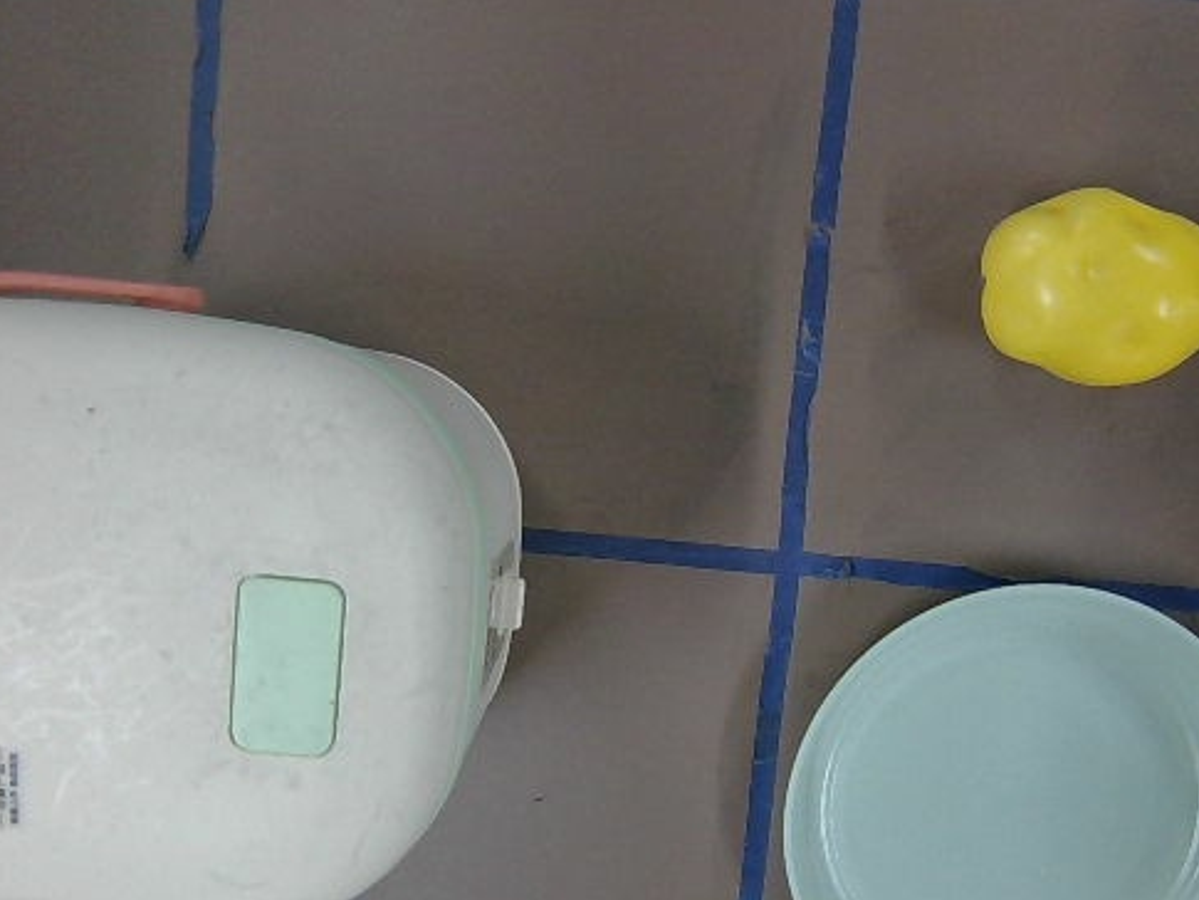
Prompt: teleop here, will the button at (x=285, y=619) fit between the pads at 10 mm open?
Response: nope

